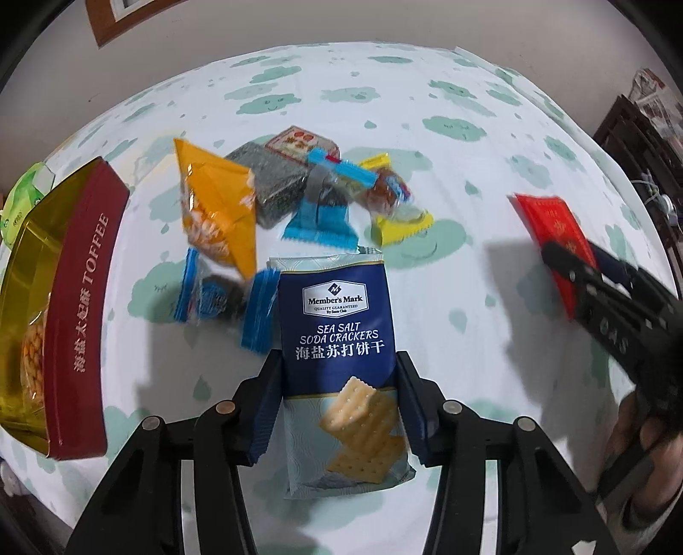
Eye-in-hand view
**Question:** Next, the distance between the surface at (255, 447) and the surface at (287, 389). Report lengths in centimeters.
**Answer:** 3.9

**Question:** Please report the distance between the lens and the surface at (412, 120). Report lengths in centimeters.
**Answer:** 20.6

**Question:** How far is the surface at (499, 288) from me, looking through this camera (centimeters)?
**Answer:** 14.2

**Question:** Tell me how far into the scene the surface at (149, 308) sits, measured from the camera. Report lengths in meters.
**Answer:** 0.135

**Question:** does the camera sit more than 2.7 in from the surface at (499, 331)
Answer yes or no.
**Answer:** Yes

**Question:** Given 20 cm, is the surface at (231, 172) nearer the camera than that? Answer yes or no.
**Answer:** Yes

